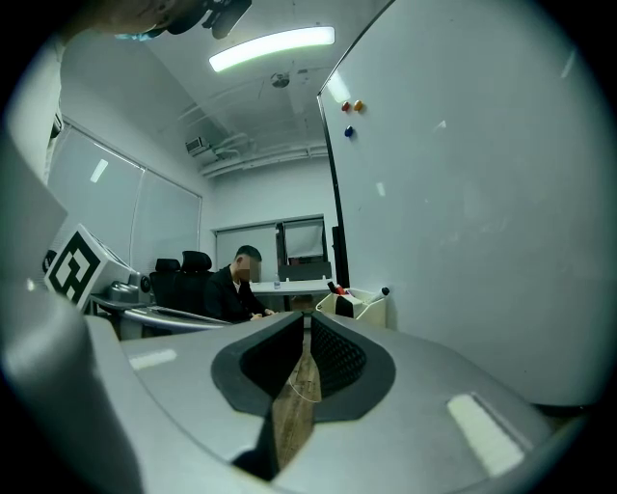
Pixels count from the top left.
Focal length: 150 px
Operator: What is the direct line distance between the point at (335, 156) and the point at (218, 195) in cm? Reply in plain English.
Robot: Around 286.3 cm.
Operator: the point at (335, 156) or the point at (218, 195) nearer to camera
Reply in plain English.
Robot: The point at (335, 156), by the look of it.
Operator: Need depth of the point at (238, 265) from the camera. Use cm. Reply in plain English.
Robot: Its depth is about 102.3 cm.
